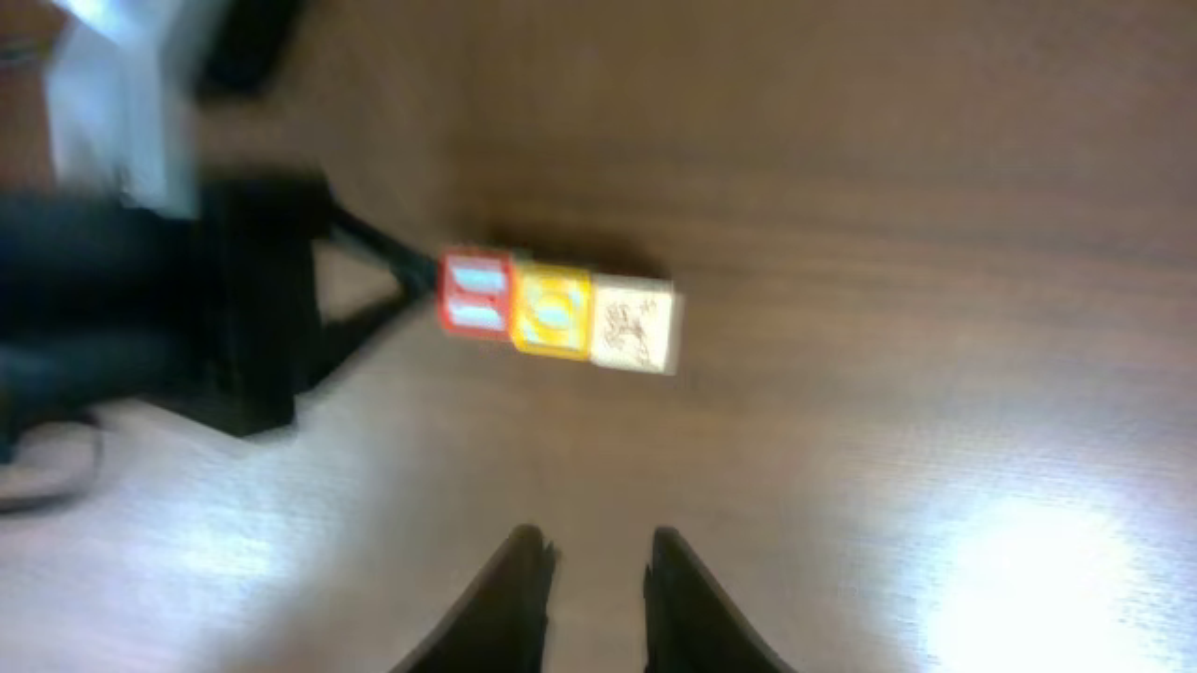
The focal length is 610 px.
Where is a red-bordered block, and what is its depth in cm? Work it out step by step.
Location: (475, 288)
Edges: (471, 335), (479, 251)
Size in pixels = √((479 - 471)² + (335 - 251)²) = 84 px
Physical size ≈ 3.3 cm
Distance from the camera = focal length · physical size / size in pixels = 610 · 3.3 / 84 = 24.0 cm
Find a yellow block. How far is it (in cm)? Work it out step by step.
Location: (550, 311)
Edges: (513, 307), (589, 315)
Size in pixels = √((589 - 513)² + (315 - 307)²) = 76 px
Physical size ≈ 2.9 cm
Distance from the camera = focal length · physical size / size in pixels = 610 · 2.9 / 76 = 23.3 cm
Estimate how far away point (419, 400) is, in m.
0.280
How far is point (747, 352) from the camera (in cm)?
25.0
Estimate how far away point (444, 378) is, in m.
0.276
